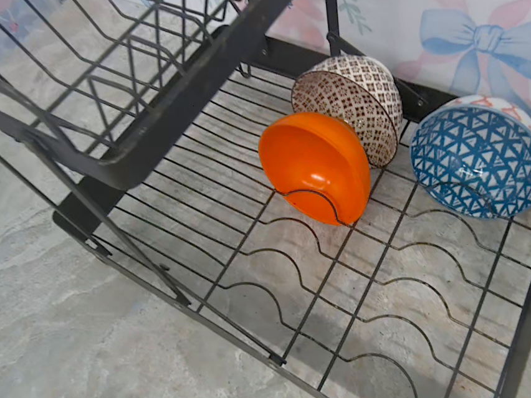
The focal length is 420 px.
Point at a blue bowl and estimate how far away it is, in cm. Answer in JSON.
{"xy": [479, 161], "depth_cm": 35.0}
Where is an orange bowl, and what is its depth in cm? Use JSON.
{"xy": [313, 155], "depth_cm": 39.8}
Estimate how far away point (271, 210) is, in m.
0.441
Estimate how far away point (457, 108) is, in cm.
33.6
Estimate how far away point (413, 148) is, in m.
0.386
